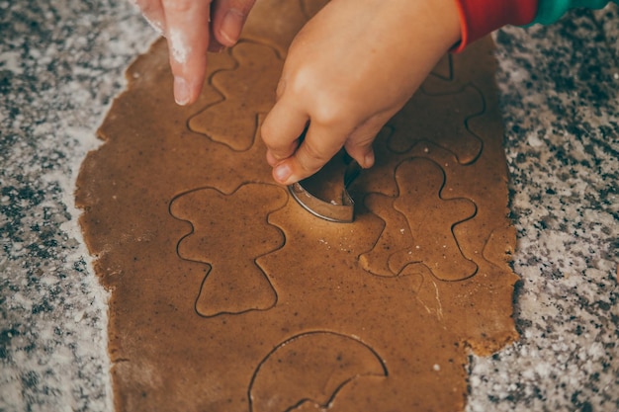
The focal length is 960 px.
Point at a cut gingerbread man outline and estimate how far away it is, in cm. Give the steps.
Position in the image: (239, 250)
Endpoints: (226, 195), (235, 313)
Apparent span = sqrt((235 - 226)^2 + (313 - 195)^2) = 118 px
Real span ≈ 5.6 cm
Distance = focal length * real span / apparent span = 960 * 5.6 / 118 = 45.6 cm
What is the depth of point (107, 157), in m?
0.483
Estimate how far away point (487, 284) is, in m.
0.446
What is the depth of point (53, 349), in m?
0.434
